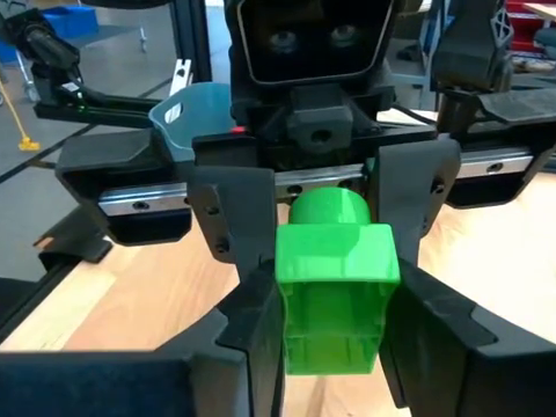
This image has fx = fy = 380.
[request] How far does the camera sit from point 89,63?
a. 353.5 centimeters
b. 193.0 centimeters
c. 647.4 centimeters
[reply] a. 353.5 centimeters
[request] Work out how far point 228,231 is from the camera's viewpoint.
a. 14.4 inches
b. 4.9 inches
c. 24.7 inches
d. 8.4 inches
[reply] b. 4.9 inches
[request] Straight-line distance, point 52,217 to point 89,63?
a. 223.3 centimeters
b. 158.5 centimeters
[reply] a. 223.3 centimeters
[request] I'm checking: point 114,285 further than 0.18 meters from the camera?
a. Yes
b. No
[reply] a. Yes
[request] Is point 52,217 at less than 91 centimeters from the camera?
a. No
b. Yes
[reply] a. No
